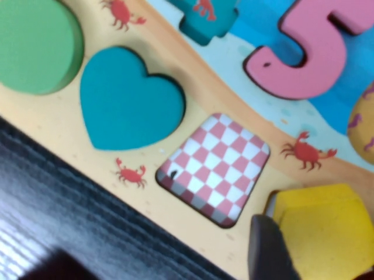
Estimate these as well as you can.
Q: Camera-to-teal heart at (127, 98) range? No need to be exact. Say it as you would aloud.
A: one hundred fourteen millimetres
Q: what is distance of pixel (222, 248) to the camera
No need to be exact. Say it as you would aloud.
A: one hundred twenty-seven millimetres
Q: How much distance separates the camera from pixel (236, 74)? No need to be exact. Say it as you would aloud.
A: one hundred seventeen millimetres
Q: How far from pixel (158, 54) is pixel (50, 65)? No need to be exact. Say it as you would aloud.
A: thirty-six millimetres
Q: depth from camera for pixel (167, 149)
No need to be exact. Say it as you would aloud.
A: one hundred twenty-five millimetres
